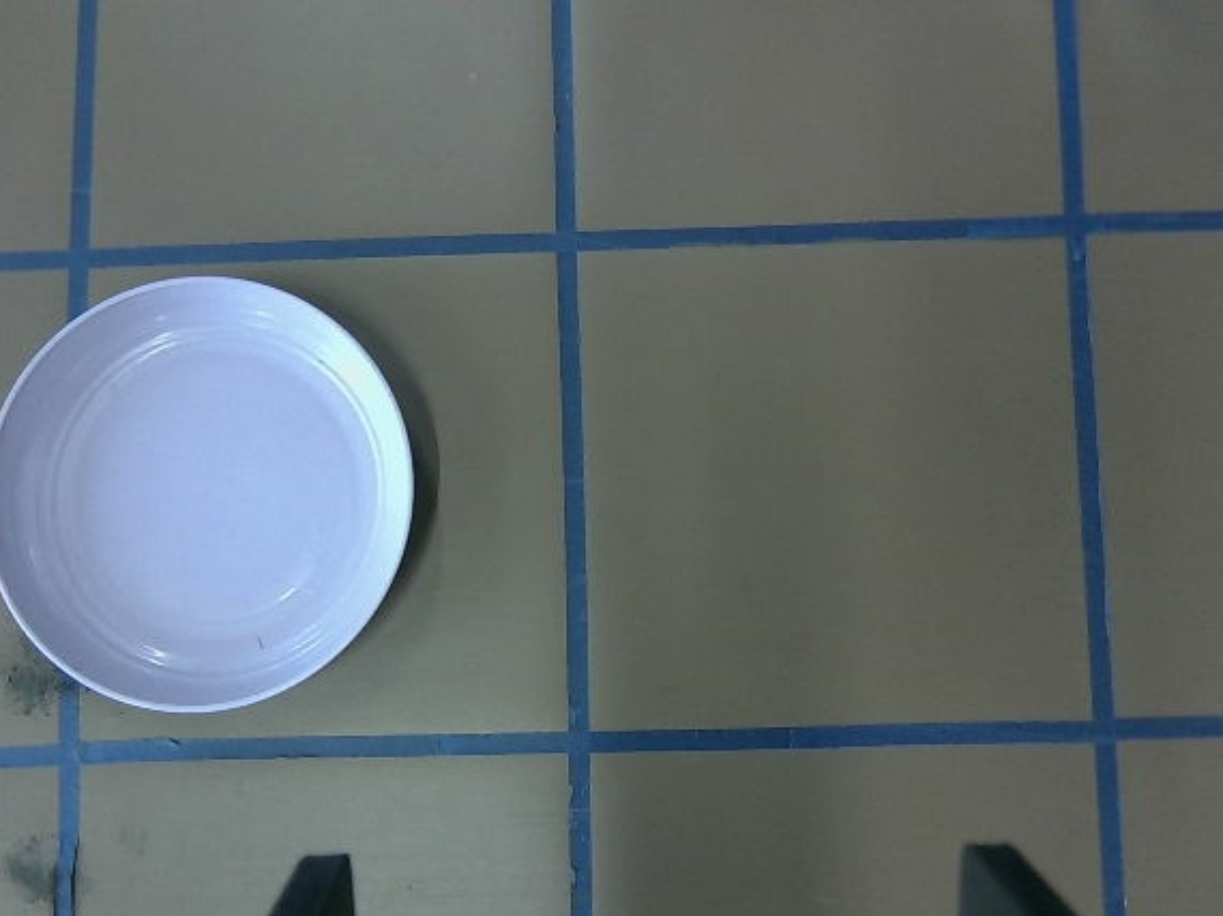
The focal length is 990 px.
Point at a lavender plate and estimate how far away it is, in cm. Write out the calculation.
Pixel: (198, 490)
Edges: (196, 277), (196, 713)
Size in the image = 713 - 277 = 436 px
True size ≈ 19.8 cm
Distance from the camera = focal length * true size / size in the image = 990 * 19.8 / 436 = 45.0 cm
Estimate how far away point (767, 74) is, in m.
0.481
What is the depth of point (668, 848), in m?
0.451
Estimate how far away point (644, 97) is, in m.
0.482
